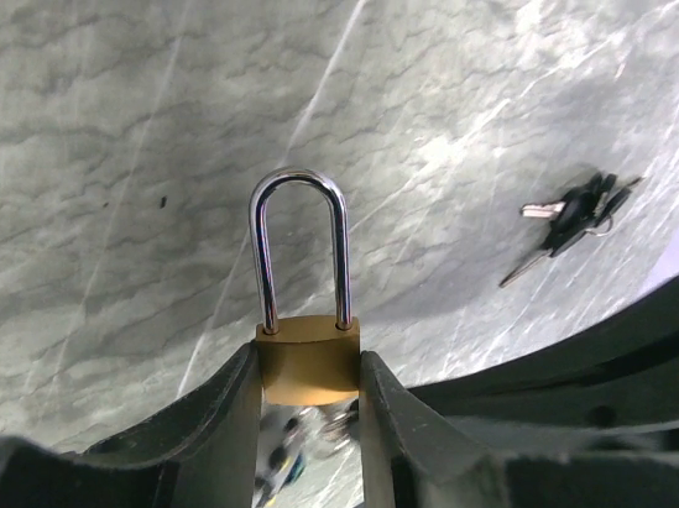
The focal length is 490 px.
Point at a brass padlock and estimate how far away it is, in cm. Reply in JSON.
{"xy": [308, 355], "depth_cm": 13.7}
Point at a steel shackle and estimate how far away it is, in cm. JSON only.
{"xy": [290, 173], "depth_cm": 11.4}
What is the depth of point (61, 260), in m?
0.116
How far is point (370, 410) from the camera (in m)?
0.115
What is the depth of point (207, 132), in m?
0.121
